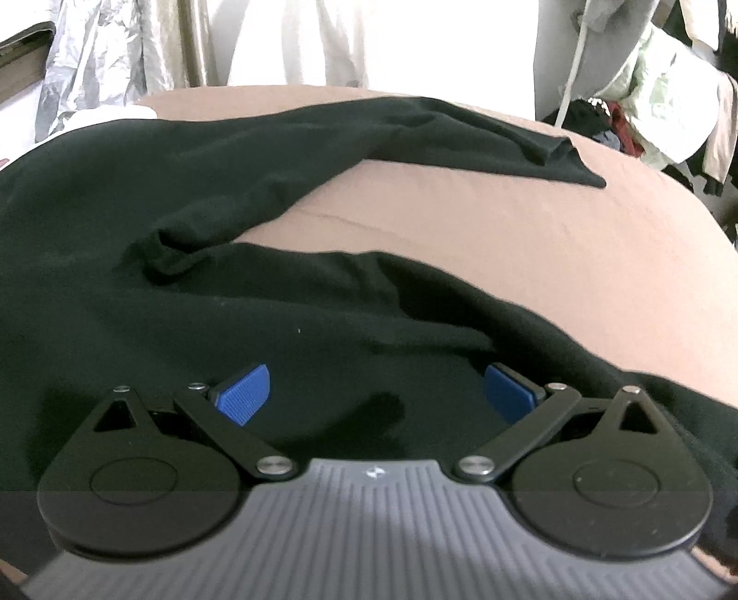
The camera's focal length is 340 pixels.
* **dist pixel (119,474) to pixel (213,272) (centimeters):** 22.3
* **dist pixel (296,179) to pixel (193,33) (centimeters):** 105.2
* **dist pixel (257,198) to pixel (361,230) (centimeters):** 10.6
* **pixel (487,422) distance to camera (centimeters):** 20.0
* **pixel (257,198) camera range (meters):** 0.310
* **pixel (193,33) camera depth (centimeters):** 77.7
